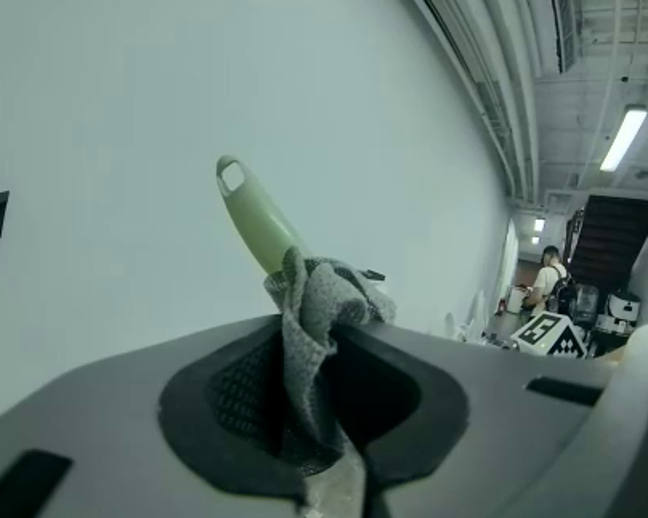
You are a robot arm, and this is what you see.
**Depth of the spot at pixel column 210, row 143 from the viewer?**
474 mm

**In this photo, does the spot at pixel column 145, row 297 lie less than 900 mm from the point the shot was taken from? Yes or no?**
yes

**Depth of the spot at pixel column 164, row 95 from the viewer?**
366 mm

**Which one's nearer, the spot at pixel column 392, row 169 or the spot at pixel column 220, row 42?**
the spot at pixel column 220, row 42

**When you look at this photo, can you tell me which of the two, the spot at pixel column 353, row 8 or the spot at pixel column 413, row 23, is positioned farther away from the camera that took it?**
the spot at pixel column 413, row 23

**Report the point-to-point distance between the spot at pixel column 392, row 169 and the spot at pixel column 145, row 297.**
999 mm

